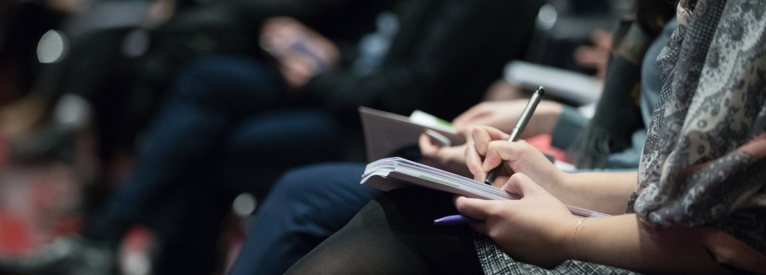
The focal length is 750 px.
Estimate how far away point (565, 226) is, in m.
0.754
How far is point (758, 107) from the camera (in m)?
0.678
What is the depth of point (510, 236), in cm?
76.1
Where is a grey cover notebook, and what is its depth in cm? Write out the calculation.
Location: (439, 181)
Edges: (365, 169), (607, 215)
Size in the image = sqrt((607 - 365)^2 + (215 - 169)^2) = 246 px
Real size ≈ 26.0 cm
Depth = focal length * real size / size in the image = 750 * 26.0 / 246 = 79.3 cm
